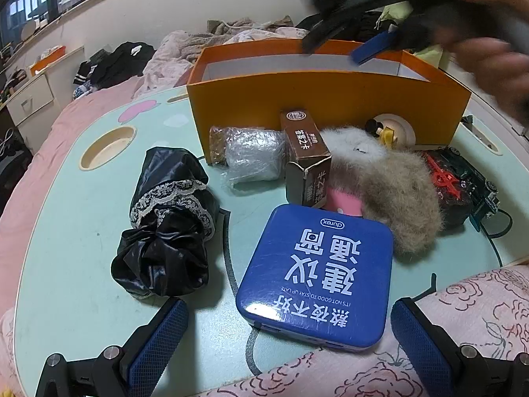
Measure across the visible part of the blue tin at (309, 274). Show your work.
Physical span ≈ 6.5 cm
Endpoints: (250, 260), (389, 293)
Span in pixels = √((389 − 250)² + (293 − 260)²) = 143 px
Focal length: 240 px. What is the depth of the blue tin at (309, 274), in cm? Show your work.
Distance = focal length × physical span ÷ span in pixels = 240 × 6.5 ÷ 143 = 10.9 cm
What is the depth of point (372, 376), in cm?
8.6
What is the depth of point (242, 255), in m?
0.135
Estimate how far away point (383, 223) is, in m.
0.121
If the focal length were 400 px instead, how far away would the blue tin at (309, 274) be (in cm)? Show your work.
Distance = focal length × physical span ÷ span in pixels = 400 × 6.5 ÷ 143 = 18.2 cm
